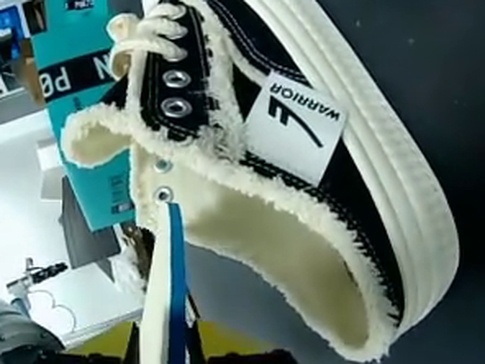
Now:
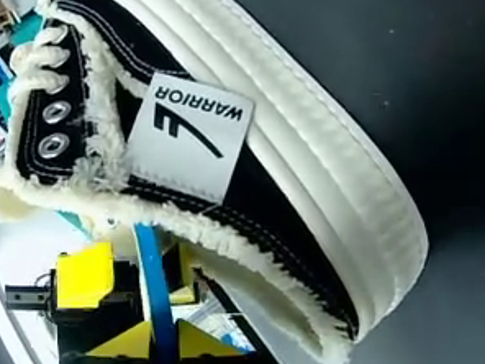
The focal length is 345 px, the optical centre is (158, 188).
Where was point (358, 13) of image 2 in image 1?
[436, 80]
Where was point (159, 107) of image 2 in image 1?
[273, 99]
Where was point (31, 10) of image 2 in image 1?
out of view
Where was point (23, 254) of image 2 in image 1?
out of view
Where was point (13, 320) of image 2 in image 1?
out of view
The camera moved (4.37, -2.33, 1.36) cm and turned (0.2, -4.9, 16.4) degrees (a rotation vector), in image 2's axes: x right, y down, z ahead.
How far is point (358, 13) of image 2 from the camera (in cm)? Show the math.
In image 1: (436, 80)
Lens distortion: too large to triangulate
Depth by eye: about 7.2 cm
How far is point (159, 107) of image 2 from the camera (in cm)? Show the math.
In image 1: (273, 99)
Lens distortion: too large to triangulate
Depth by eye: about 10.8 cm
